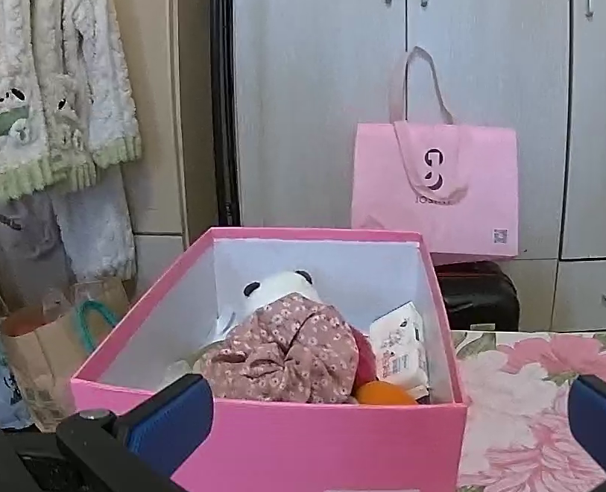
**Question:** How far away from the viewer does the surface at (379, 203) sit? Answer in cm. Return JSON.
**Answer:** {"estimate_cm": 103.2}

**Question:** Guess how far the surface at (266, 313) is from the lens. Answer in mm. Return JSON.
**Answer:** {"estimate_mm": 380}

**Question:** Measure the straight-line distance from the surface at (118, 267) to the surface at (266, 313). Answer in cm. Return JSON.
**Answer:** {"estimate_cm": 102.4}

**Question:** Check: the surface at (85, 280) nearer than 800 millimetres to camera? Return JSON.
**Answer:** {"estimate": false}

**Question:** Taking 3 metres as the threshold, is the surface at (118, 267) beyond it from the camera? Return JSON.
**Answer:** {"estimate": false}

